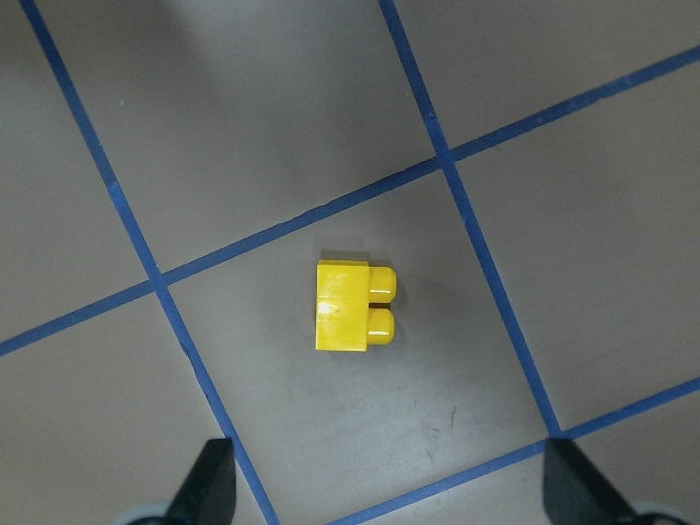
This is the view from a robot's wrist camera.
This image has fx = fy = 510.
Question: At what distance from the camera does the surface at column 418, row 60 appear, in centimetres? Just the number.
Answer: 36.3

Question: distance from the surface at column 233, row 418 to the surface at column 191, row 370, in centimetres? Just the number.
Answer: 5.0

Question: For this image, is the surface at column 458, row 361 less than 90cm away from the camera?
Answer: yes

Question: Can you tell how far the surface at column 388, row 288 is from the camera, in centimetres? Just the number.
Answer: 36.1

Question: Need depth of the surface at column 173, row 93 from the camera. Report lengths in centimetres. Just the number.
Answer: 36.8

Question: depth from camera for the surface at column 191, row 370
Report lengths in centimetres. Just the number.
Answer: 39.6

